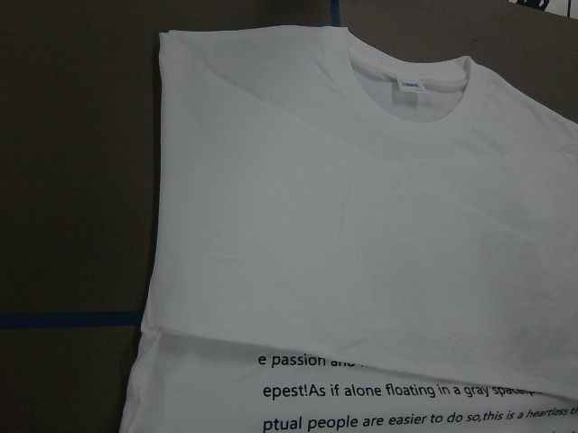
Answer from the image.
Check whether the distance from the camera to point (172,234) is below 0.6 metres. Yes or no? yes
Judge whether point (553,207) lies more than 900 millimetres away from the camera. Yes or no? no
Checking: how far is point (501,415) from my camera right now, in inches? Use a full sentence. In this image, the depth of point (501,415) is roughly 14.0 inches.
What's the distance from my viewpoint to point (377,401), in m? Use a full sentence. Point (377,401) appears at a camera distance of 0.327 metres.
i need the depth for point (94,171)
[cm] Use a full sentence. Point (94,171) sits 32.0 centimetres from the camera.
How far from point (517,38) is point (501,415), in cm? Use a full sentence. From point (501,415) to point (517,38) it is 44.9 centimetres.
